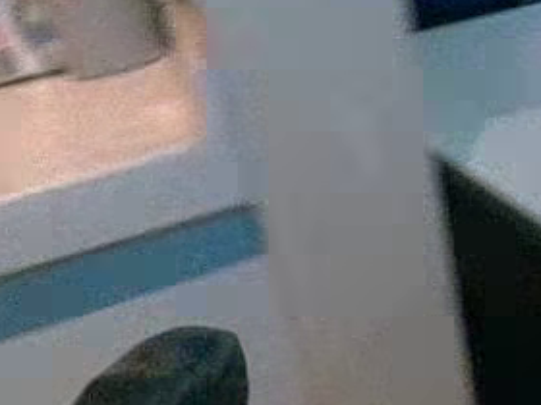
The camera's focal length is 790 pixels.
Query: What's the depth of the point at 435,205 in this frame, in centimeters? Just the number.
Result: 42
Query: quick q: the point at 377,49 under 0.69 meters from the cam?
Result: Yes
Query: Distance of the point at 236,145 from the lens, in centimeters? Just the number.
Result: 39
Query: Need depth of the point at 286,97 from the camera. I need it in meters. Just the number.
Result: 0.39
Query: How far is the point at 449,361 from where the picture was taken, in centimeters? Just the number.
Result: 46
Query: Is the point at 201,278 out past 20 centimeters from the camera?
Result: Yes
